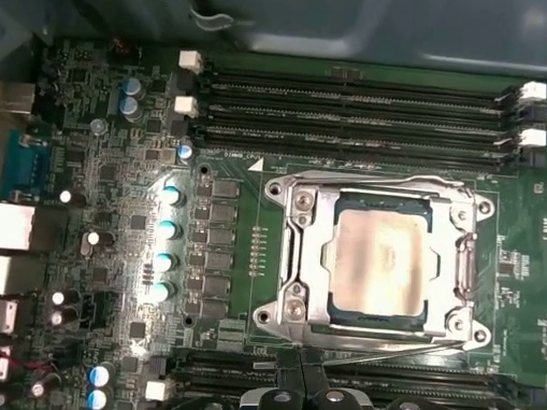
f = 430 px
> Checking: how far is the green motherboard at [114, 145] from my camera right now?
About 0.190 m.
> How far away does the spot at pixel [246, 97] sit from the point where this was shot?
About 0.191 m.
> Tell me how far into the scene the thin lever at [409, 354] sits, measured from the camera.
About 0.181 m.
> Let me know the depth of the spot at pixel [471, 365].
About 0.183 m.
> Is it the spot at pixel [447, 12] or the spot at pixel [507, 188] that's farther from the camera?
The spot at pixel [507, 188].
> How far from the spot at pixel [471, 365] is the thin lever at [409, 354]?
About 0.028 m.
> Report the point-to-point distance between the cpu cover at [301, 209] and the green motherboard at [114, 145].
About 0.088 m.
